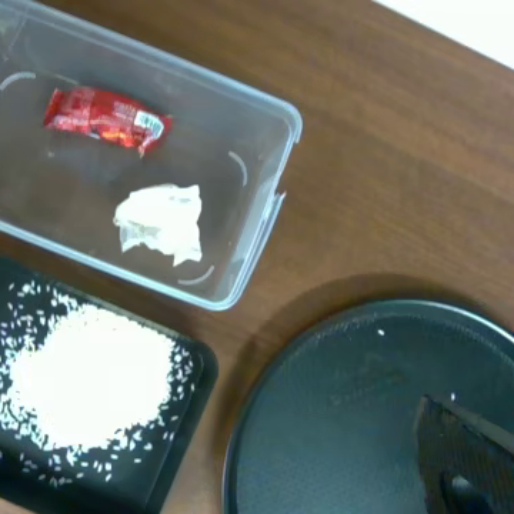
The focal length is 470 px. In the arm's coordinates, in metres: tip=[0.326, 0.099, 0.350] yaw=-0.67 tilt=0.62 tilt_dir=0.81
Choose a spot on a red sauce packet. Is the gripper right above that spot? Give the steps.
Red sauce packet: pixel (87, 112)
Spot straight below the gripper: (166, 351)
Gap right in the image ≈ -0.080 m
Gap up in the image ≈ 0.226 m
Image right, in the arm's axes = (cos(yaw), sin(yaw)) = (cos(-0.67), sin(-0.67)) = (0.784, -0.621)
Image up, in the arm's axes = (-sin(yaw), cos(yaw)) = (0.621, 0.784)
Move = gap right · image right + gap up · image up = -0.080 · (0.784, -0.621) + 0.226 · (0.621, 0.784) = (0.078, 0.227) m
Target = tip + move = (0.326, 0.099) + (0.078, 0.227) = (0.404, 0.326) m
Distance to move = √(0.078² + 0.227²) = 0.240 m
Lined up (within 0.02 m)? 0.240 ≥ 0.02, so no
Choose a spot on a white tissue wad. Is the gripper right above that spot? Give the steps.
White tissue wad: pixel (157, 213)
Spot straight below the gripper: (166, 351)
Gap right in the image ≈ -0.011 m
Gap up in the image ≈ 0.128 m
Image right, in the arm's axes = (cos(yaw), sin(yaw)) = (cos(-0.67), sin(-0.67)) = (0.784, -0.621)
Image up, in the arm's axes = (-sin(yaw), cos(yaw)) = (0.621, 0.784)
Move = gap right · image right + gap up · image up = -0.011 · (0.784, -0.621) + 0.128 · (0.621, 0.784) = (0.071, 0.107) m
Target = tip + move = (0.326, 0.099) + (0.071, 0.107) = (0.397, 0.206) m
Distance to move = √(0.071² + 0.107²) = 0.128 m
Lined up (within 0.02 m)? 0.128 ≥ 0.02, so no
